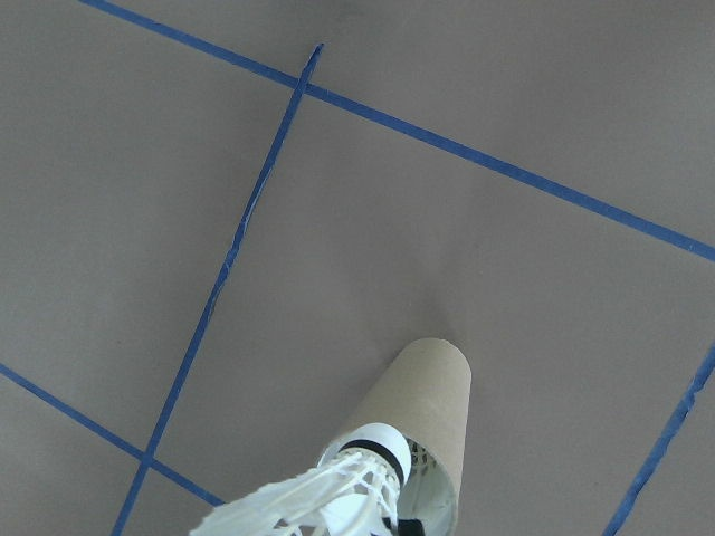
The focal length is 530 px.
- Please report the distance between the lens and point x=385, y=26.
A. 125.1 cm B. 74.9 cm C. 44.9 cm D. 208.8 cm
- C. 44.9 cm
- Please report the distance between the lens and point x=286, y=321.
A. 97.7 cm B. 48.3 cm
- B. 48.3 cm
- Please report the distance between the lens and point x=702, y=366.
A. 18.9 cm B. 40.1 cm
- B. 40.1 cm
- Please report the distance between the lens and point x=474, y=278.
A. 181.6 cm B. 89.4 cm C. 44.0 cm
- C. 44.0 cm
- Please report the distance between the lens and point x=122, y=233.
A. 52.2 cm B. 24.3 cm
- A. 52.2 cm
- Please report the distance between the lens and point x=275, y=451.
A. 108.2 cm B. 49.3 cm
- B. 49.3 cm
